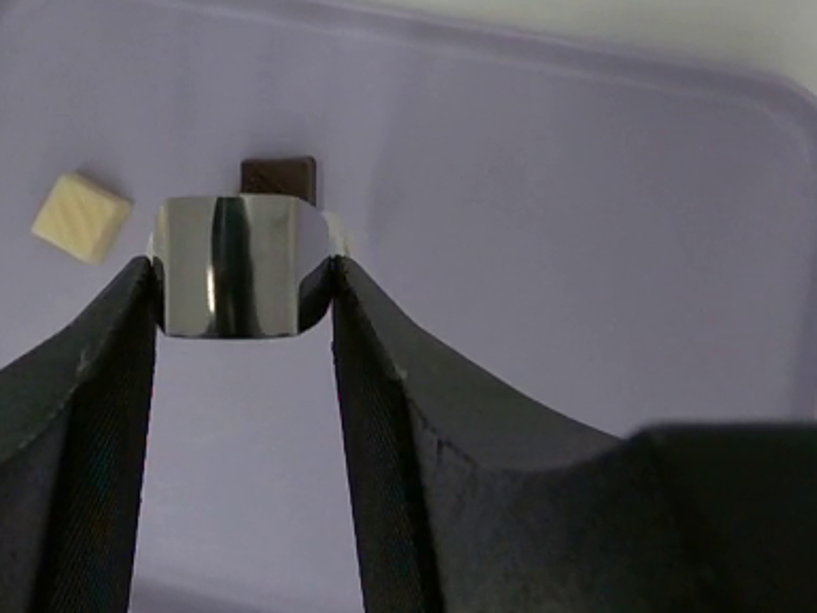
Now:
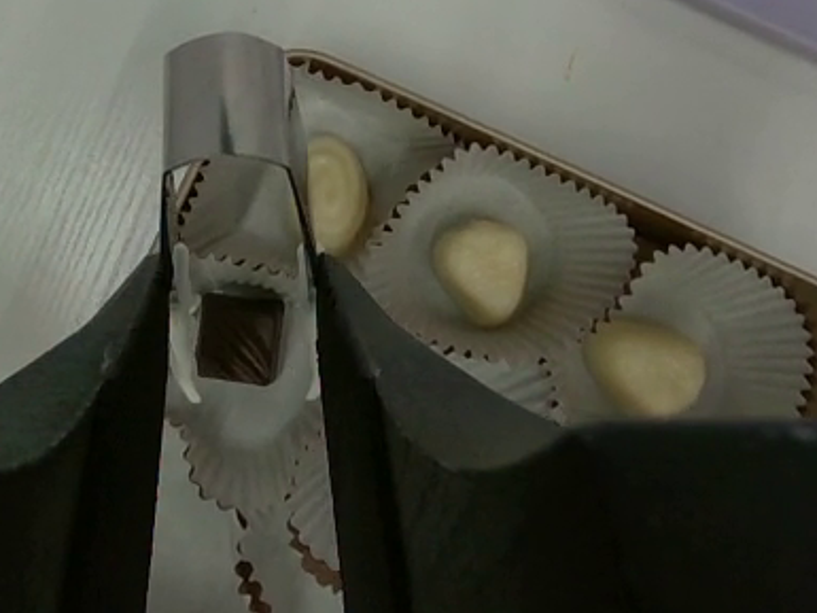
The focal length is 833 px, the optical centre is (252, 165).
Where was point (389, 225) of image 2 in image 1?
out of view
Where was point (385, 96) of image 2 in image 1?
out of view
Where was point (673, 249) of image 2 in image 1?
out of view
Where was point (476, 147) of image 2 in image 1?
out of view
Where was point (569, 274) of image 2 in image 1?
out of view
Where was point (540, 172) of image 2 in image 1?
out of view
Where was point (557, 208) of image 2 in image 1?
out of view
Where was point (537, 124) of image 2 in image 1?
out of view
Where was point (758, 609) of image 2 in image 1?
on the gripper
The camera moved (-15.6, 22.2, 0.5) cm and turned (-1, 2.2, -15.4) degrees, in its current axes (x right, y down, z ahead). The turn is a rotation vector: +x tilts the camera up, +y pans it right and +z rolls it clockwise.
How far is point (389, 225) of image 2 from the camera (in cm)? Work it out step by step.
Same point in image 1: out of view, so can't triangulate
Estimated depth ≈ 24.7 cm
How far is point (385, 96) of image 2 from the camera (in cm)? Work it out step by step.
Same point in image 1: out of view, so can't triangulate
Estimated depth ≈ 24.3 cm
